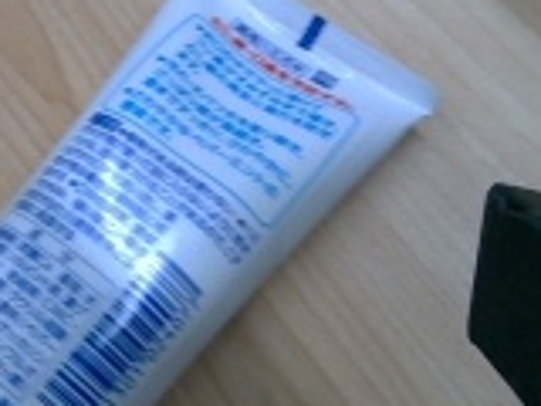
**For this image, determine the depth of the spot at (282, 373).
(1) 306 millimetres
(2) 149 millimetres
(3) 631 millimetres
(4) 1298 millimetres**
(2) 149 millimetres

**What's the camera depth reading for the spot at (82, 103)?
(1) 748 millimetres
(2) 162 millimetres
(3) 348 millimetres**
(2) 162 millimetres

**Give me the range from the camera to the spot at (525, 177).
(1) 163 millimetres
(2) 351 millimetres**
(1) 163 millimetres

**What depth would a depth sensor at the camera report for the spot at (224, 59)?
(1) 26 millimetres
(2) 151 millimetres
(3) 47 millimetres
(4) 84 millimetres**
(2) 151 millimetres

